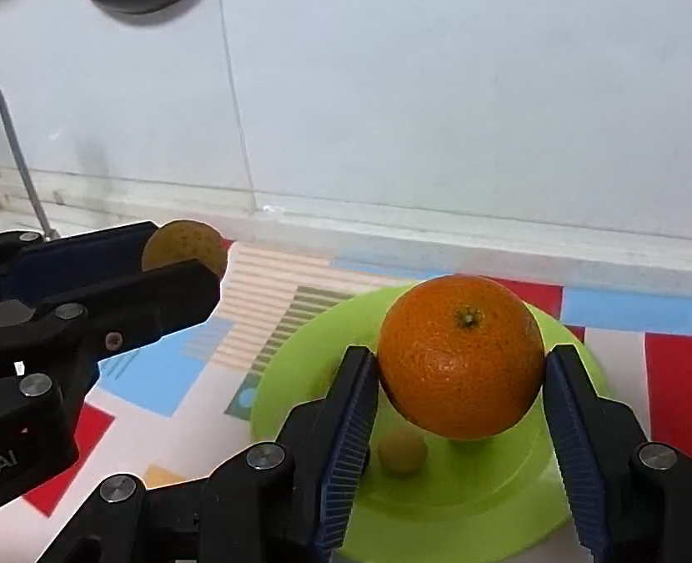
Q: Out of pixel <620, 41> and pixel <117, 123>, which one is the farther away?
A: Pixel <117, 123>.
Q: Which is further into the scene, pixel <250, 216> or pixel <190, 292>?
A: Pixel <250, 216>.
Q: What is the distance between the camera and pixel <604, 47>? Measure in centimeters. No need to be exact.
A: 26cm.
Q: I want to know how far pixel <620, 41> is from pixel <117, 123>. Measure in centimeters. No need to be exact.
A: 46cm.
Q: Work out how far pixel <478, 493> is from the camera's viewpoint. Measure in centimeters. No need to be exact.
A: 26cm.
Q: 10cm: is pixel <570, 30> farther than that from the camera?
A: Yep.
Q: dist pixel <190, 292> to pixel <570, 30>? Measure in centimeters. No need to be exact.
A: 27cm.
